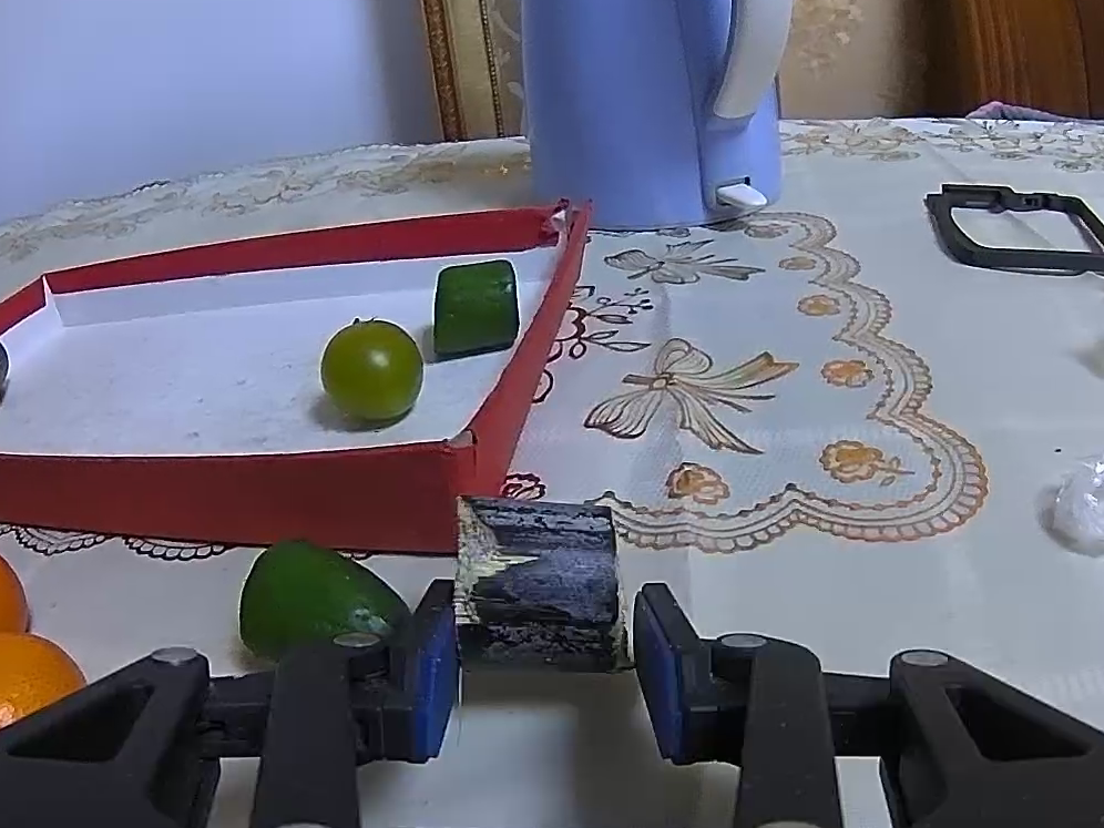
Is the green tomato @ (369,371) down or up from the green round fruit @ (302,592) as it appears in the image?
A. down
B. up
B. up
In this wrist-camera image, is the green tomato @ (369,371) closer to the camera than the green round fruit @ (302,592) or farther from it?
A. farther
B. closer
A. farther
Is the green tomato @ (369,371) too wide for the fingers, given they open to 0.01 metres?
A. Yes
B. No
A. Yes
